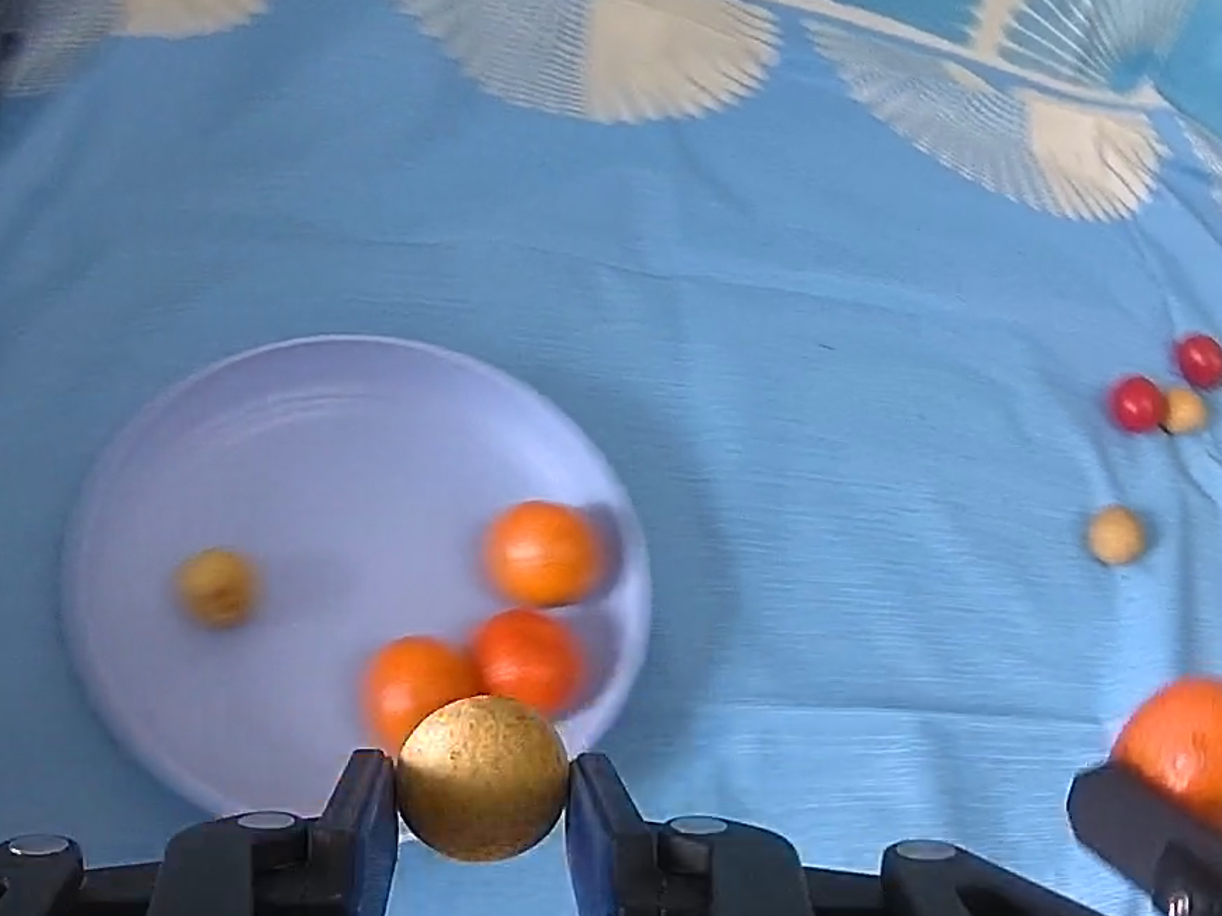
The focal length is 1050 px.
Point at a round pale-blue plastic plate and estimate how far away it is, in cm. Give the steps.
Position in the image: (356, 464)
Opposite edges: (66, 629), (629, 504)
Size in pixels = sqrt((629 - 66)^2 + (629 - 504)^2) = 577 px
Actual size ≈ 19.6 cm
Distance = focal length * actual size / size in pixels = 1050 * 19.6 / 577 = 35.7 cm
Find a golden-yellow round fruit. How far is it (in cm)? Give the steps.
Position in the image: (481, 767)
Opposite edges: (396, 779), (566, 779)
Size in pixels = 566 - 396 = 170 px
Actual size ≈ 2.2 cm
Distance = focal length * actual size / size in pixels = 1050 * 2.2 / 170 = 13.6 cm
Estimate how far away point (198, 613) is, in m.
0.335
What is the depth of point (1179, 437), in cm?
46.4
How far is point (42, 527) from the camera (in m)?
0.357
